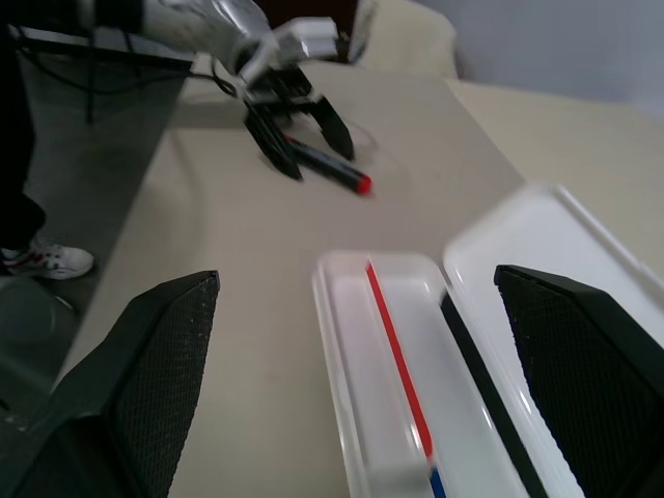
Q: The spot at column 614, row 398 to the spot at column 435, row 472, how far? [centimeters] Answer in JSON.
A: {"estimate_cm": 15.7}
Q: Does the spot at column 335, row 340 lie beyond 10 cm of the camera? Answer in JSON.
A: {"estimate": true}
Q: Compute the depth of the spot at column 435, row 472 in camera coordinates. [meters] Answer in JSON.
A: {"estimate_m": 0.194}
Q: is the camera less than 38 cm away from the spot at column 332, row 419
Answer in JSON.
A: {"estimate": true}
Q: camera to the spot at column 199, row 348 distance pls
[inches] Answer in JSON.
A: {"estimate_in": 3.5}
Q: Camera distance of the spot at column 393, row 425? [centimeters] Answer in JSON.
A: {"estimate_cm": 20.9}
